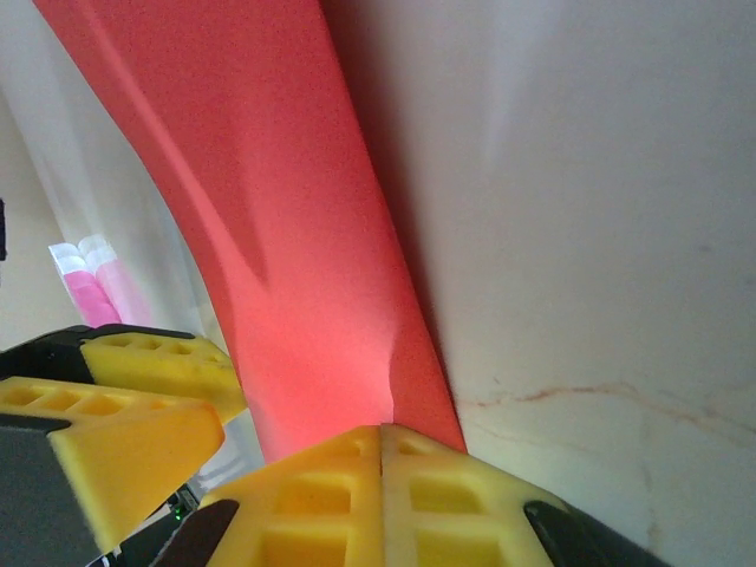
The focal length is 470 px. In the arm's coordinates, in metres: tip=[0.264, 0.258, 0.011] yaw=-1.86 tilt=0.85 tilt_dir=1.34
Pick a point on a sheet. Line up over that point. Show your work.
Sheet: pixel (272, 213)
Where the gripper would land: (390, 443)
Gap right in the image ≈ -0.035 m
Gap up in the image ≈ 0.041 m
Image right, in the arm's axes = (cos(yaw), sin(yaw)) = (cos(-1.86), sin(-1.86)) = (-0.285, -0.958)
Image up, in the arm's axes = (-sin(yaw), cos(yaw)) = (0.958, -0.285)
Move = gap right × image right + gap up × image up = -0.035 × (-0.285, -0.958) + 0.041 × (0.958, -0.285) = (0.049, 0.022) m
Target = tip + move = (0.264, 0.258) + (0.049, 0.022) = (0.313, 0.280) m
Length of the move = √(0.049² + 0.022²) = 0.054 m
Already lined up (within 0.02 m)? 0.054 ≥ 0.02, so no
